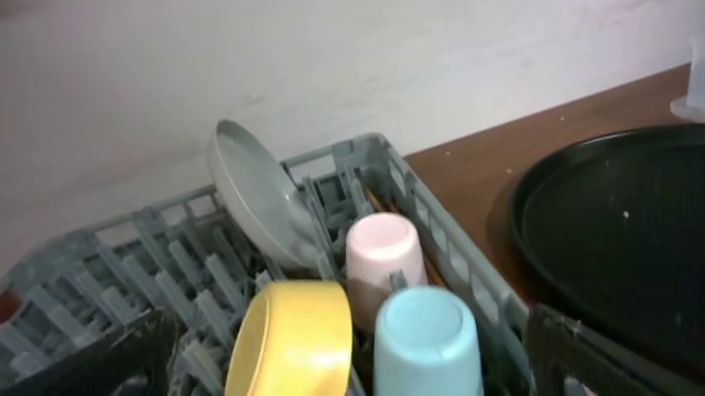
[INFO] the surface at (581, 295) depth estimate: 30.8 cm.
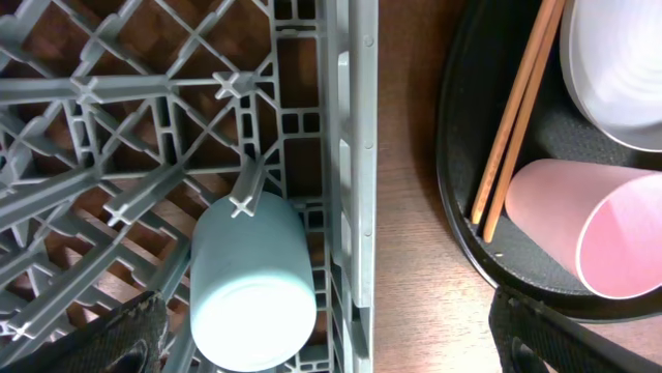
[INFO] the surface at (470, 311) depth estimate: 30.1 cm.
